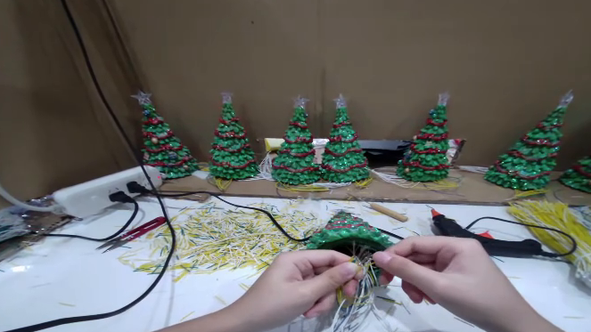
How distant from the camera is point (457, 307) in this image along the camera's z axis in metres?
0.154

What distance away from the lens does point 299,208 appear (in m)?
0.475

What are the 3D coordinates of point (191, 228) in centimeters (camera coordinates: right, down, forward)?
(-16.1, 12.8, 41.9)

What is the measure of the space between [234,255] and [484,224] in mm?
371

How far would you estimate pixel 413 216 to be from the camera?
43.9 centimetres

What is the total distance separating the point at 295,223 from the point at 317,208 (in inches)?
2.77

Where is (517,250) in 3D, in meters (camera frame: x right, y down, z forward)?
(0.286, 0.140, 0.323)

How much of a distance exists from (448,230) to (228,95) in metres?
0.465

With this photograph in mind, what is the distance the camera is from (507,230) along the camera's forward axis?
14.99 inches

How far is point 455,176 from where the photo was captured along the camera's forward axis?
22.21 inches

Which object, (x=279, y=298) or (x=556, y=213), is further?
(x=556, y=213)

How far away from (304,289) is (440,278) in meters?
0.100

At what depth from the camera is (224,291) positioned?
284 millimetres

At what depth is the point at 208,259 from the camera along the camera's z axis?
1.117 feet

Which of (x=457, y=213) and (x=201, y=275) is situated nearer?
(x=201, y=275)

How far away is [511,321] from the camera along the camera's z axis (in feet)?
0.465

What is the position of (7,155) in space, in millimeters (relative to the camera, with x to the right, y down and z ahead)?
(-375, -12, 399)

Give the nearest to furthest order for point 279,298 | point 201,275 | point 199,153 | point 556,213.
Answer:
point 279,298
point 201,275
point 556,213
point 199,153

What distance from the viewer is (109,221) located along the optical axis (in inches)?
17.99

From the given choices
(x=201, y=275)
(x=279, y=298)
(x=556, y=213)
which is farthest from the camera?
(x=556, y=213)

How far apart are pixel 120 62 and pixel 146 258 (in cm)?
48.2

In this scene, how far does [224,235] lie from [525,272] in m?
0.396
